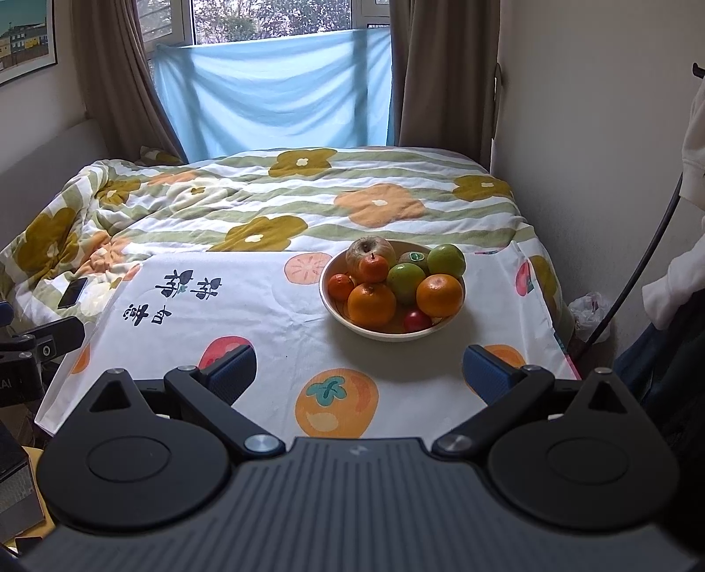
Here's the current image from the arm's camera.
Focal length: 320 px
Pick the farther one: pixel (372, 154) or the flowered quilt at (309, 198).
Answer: pixel (372, 154)
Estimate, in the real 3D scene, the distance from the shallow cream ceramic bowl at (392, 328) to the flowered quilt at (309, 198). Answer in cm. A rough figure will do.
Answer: 78
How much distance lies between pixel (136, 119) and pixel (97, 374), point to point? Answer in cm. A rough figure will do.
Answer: 173
